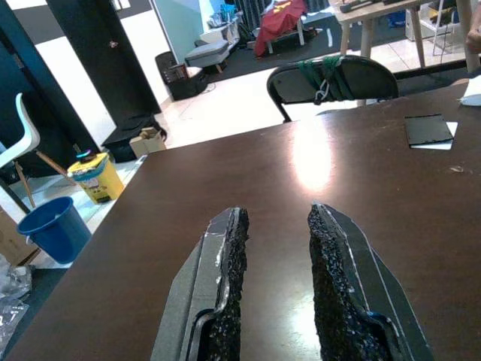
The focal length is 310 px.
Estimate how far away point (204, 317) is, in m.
0.07
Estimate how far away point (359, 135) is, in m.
0.52
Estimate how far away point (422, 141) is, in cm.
45.0
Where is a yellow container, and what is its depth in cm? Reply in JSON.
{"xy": [98, 177], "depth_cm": 157.3}
